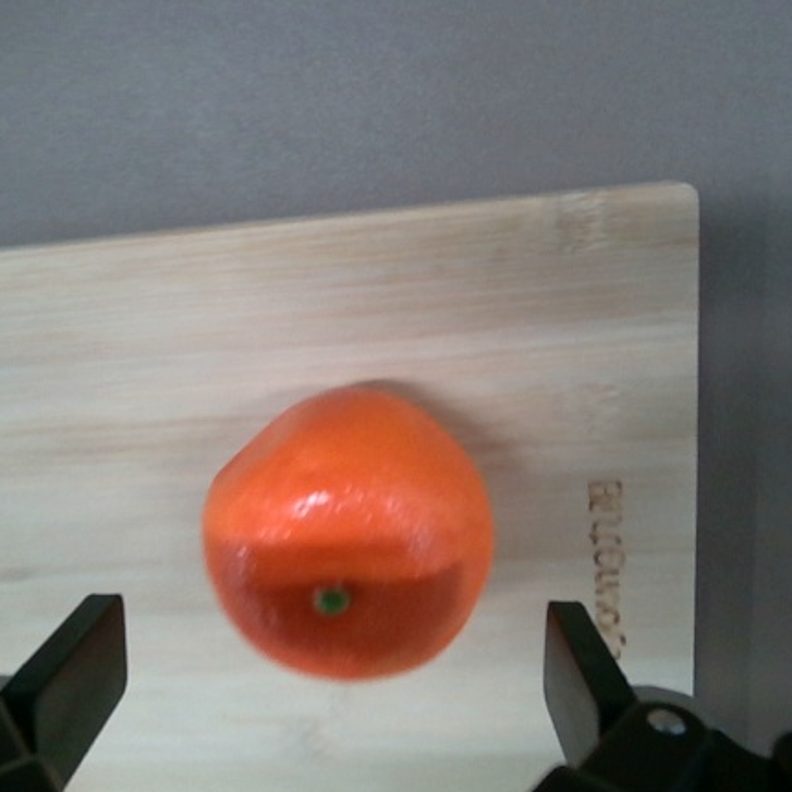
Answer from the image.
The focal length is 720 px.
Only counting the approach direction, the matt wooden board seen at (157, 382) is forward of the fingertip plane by 59 mm.
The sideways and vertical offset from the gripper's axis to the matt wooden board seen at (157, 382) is 58 mm to the left and 54 mm up.
